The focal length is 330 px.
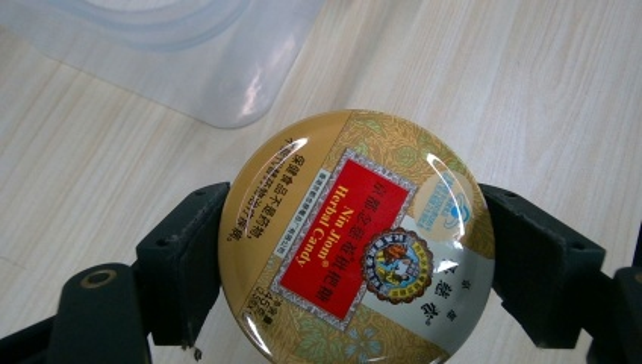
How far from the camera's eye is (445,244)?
0.256ft

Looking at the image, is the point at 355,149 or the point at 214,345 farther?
the point at 214,345

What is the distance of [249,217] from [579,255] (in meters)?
0.070

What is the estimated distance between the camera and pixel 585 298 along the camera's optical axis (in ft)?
0.218

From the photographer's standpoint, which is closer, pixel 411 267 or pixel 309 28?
pixel 411 267

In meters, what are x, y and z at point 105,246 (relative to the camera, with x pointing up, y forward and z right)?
(-0.037, 0.191, -0.126)

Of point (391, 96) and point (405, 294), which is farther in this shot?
point (391, 96)

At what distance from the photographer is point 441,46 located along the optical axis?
21.8 cm

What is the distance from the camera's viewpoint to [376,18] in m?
0.224

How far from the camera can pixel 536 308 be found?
0.072 m

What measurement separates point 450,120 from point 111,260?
22.1 centimetres

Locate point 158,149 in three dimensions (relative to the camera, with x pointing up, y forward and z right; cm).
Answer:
(2.0, 20.3, -10.1)

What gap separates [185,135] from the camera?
20.5 cm

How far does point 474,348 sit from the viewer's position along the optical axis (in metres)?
0.181

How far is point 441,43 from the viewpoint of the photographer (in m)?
0.219

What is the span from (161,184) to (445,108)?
0.600 ft

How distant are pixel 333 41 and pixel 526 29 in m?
0.131
